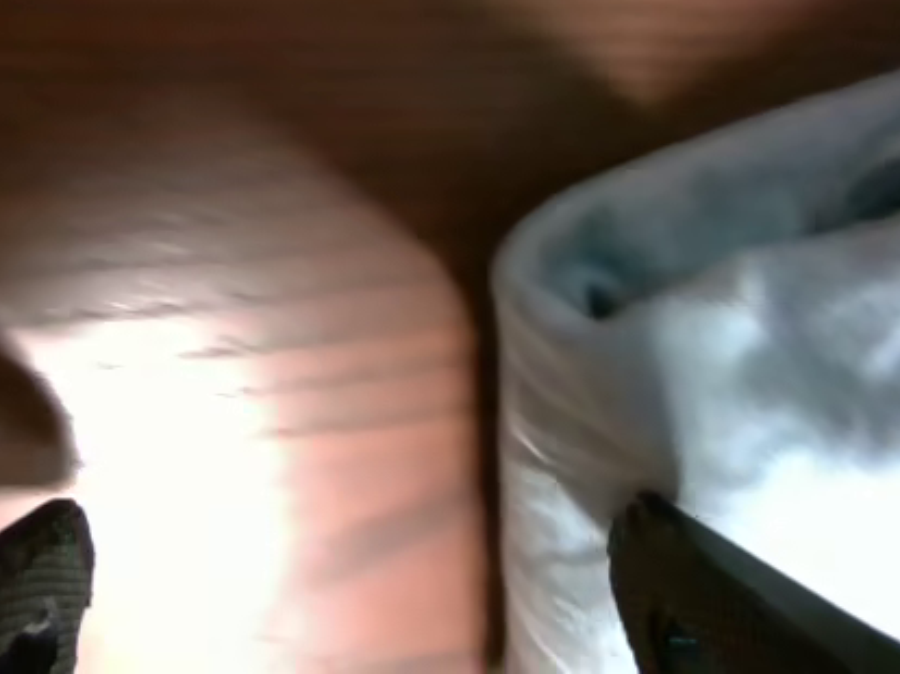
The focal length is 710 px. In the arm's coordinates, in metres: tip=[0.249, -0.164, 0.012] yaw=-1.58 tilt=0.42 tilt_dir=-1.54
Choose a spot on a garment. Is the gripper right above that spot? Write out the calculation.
Garment: at (770, 303)
Going straight down, the gripper lands at: (285, 431)
Error right in the picture ≈ 0.068 m
Error up in the picture ≈ 0.024 m
Picture right, in the arm's axes = (cos(yaw), sin(yaw)) = (cos(-1.58), sin(-1.58)) = (-0.009, -1.000)
Picture up, in the arm's axes = (-sin(yaw), cos(yaw)) = (1.000, -0.009)
Move = error right × picture right + error up × picture up = 0.068 × (-0.009, -1.000) + 0.024 × (1.000, -0.009) = (0.023, -0.068) m
Target = tip + move = (0.249, -0.164) + (0.023, -0.068) = (0.272, -0.232) m
Distance to move = √(0.023² + (-0.068)²) = 0.072 m
Lined up (within 0.02 m)? 0.072 ≥ 0.02, so no
